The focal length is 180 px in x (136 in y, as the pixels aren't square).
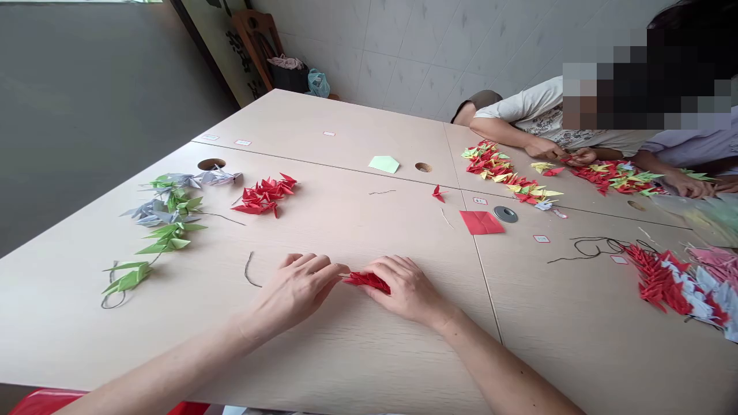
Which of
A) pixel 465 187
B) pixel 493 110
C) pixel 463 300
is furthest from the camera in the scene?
pixel 493 110

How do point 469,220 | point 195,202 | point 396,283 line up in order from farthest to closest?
1. point 469,220
2. point 195,202
3. point 396,283

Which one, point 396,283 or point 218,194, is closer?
point 396,283

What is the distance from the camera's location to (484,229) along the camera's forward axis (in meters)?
0.415

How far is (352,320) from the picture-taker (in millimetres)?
262

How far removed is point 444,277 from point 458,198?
27.4cm

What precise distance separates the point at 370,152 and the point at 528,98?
668 millimetres

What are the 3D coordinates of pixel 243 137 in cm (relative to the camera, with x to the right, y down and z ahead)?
(-33.3, -26.1, 50.4)

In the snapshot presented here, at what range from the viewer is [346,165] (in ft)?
1.619

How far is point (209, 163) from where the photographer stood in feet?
1.391

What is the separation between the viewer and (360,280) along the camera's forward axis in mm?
284

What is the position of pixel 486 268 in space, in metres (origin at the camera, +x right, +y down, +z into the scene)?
(0.243, 0.155, 0.356)

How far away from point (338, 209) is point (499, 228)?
377mm

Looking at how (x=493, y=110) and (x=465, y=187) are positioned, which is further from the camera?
(x=493, y=110)

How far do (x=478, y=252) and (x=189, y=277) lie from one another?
0.516 meters

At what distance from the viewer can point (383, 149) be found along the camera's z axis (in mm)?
563

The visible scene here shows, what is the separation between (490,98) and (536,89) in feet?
0.458

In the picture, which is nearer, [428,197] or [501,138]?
[428,197]

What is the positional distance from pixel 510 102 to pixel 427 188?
63.0 centimetres

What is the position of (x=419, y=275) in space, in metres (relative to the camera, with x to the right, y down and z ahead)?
(0.084, 0.131, 0.269)

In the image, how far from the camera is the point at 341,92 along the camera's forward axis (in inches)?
61.19

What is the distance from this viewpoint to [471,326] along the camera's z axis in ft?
0.763

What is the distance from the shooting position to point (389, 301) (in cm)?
25.1
